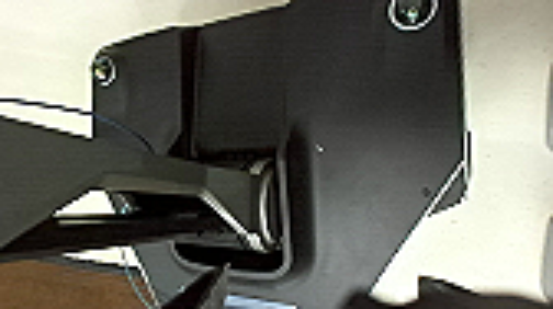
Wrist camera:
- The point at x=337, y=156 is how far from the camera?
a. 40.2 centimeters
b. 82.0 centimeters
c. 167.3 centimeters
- a
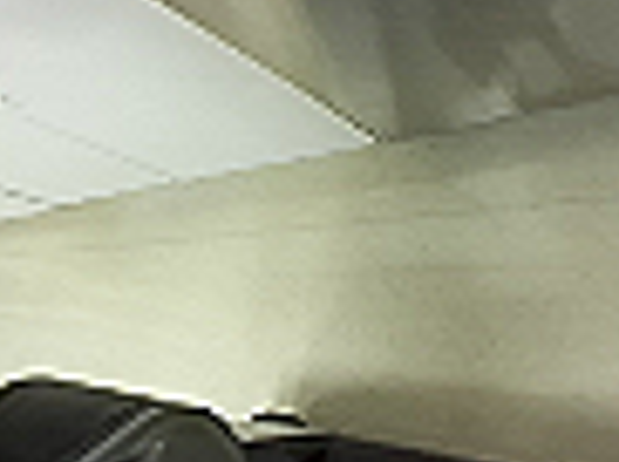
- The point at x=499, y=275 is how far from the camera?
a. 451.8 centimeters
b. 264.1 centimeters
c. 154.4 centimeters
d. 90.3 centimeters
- d
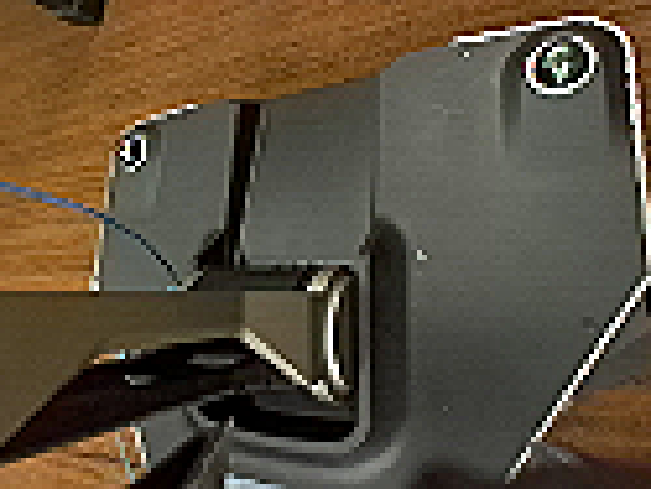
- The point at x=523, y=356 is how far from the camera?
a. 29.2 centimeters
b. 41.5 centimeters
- b
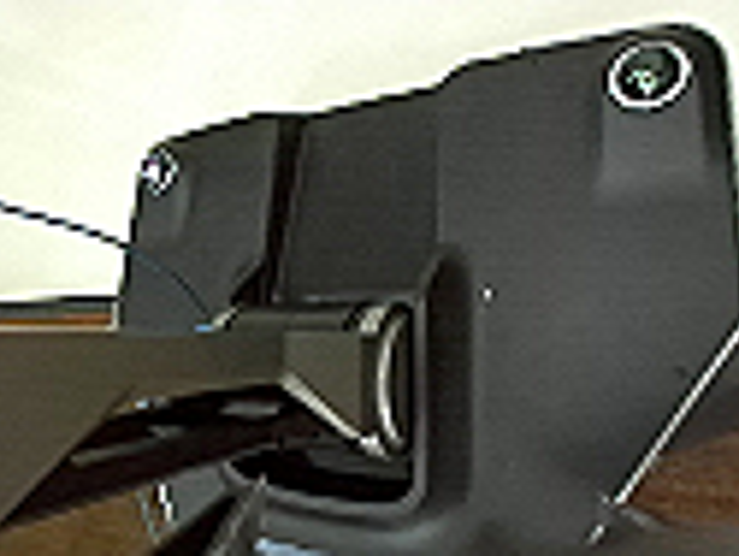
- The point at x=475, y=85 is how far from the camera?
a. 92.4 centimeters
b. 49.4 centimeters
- b
